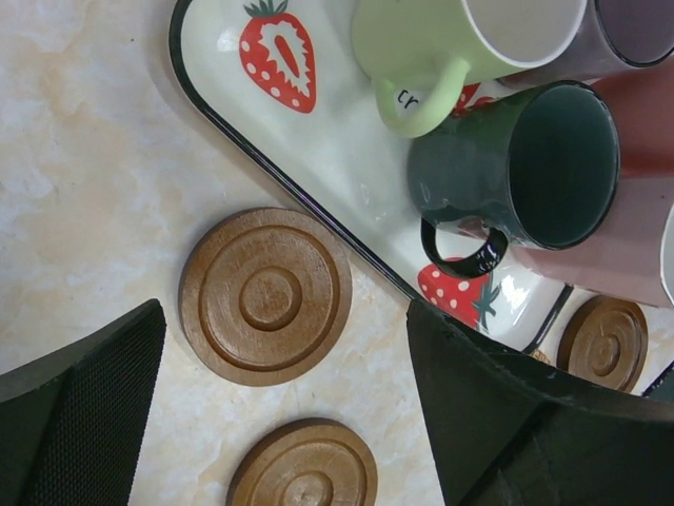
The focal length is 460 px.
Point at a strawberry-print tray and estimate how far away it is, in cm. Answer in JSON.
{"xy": [273, 81], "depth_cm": 26.8}
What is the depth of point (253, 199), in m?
0.274
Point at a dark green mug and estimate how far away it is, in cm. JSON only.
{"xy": [528, 144], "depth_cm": 29.0}
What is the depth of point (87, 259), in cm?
24.3
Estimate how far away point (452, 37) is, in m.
0.203
